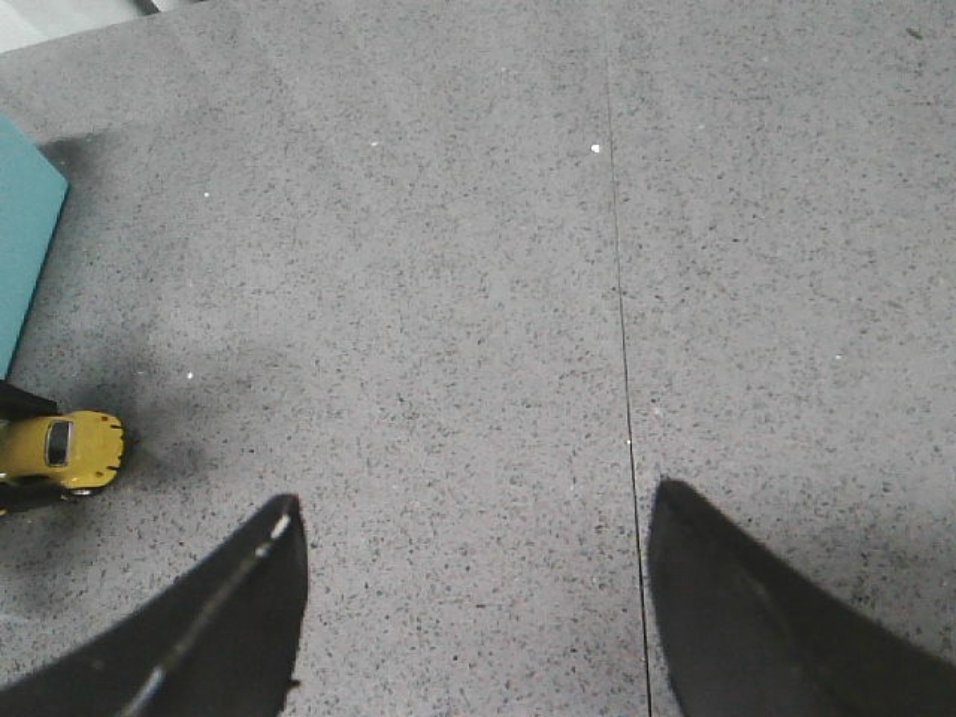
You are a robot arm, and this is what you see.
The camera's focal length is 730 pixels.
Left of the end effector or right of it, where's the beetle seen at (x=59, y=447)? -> Left!
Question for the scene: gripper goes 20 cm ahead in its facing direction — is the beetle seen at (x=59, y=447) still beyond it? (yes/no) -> Yes.
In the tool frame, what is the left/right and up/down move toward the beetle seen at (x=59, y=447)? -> 22.8 cm left, 12.2 cm down.
